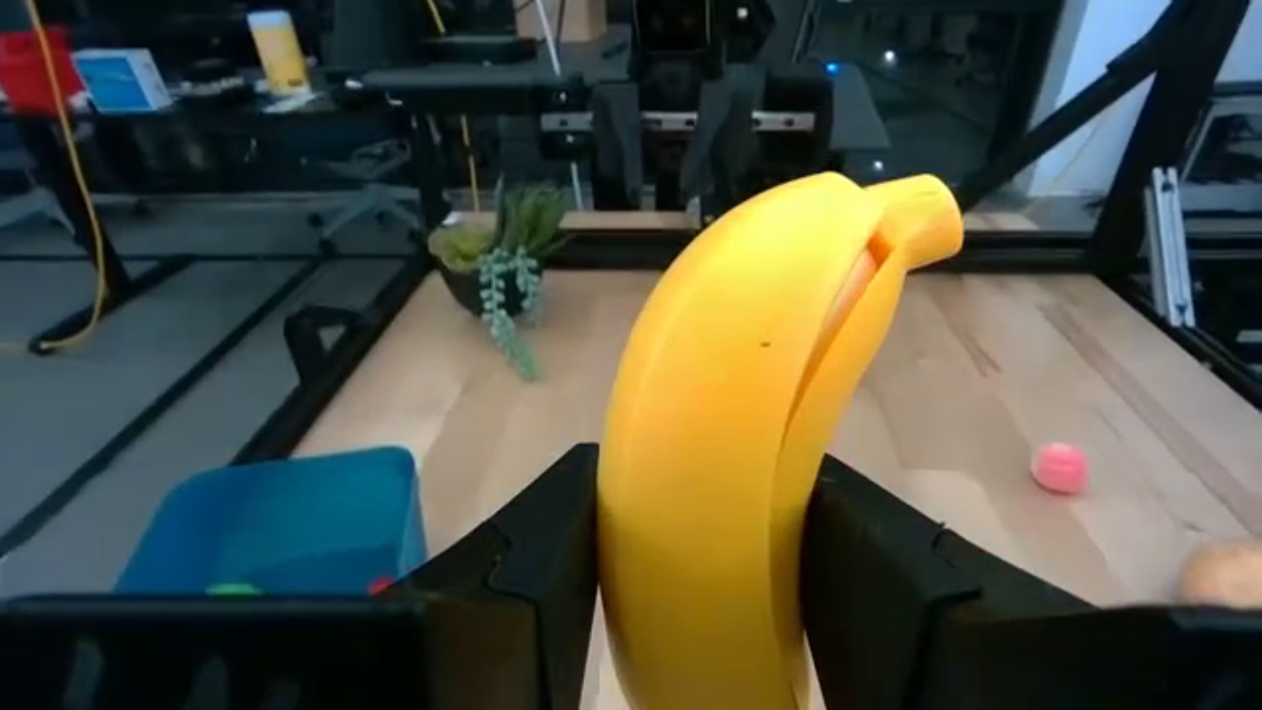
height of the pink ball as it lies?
2.6 centimetres
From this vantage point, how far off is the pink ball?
39.9 centimetres
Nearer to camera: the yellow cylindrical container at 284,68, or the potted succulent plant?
the potted succulent plant
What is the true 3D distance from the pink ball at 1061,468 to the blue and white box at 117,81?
229.2 centimetres
